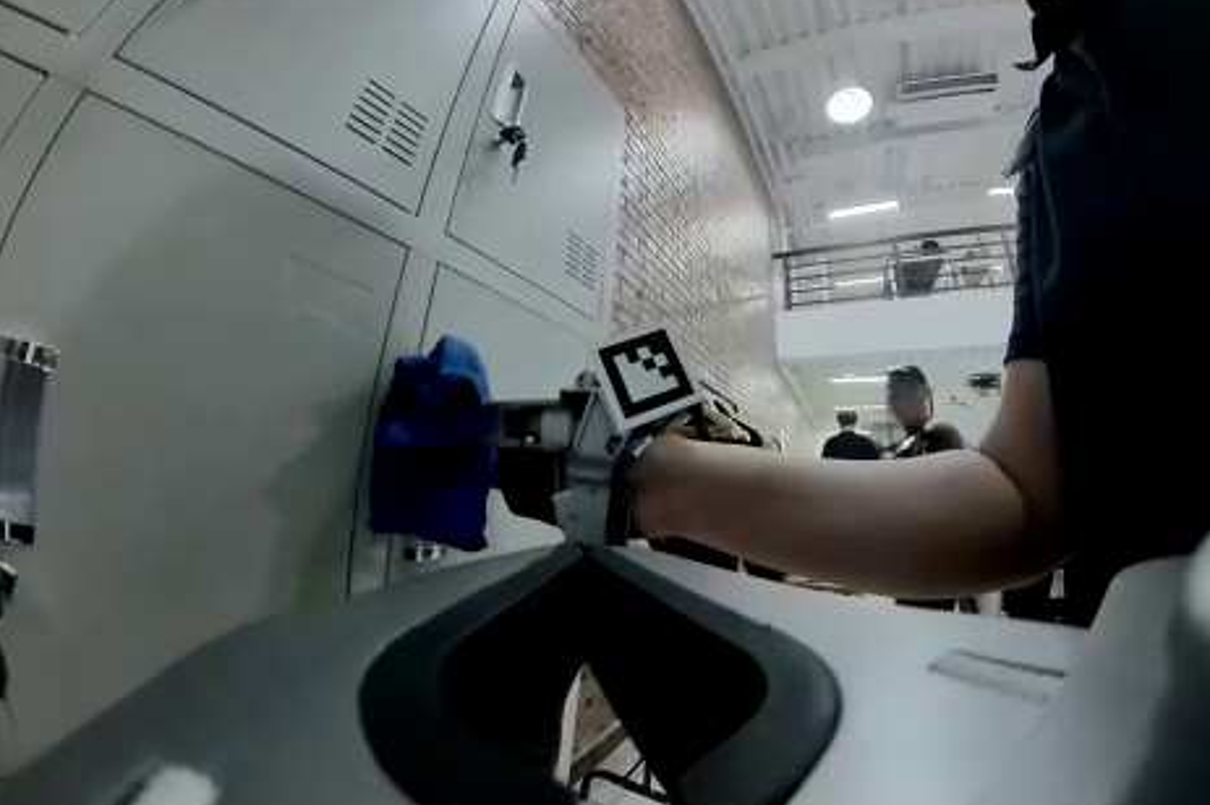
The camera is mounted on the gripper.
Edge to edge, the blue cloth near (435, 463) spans 84 mm.
